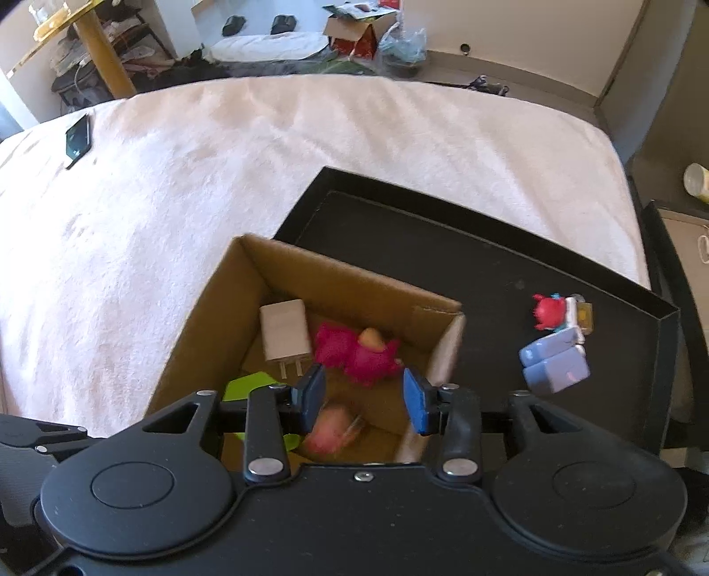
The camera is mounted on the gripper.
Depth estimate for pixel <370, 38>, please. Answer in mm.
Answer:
1026 millimeters from the camera.
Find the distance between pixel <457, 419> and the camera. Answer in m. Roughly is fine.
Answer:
Somewhere near 0.08 meters.
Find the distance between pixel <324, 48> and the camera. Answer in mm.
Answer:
Looks like 1172 millimeters.
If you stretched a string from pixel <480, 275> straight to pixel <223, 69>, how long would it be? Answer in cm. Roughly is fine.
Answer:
My estimate is 155 centimeters.
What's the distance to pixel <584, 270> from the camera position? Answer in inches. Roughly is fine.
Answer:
11 inches or so.
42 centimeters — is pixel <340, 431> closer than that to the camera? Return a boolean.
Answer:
true
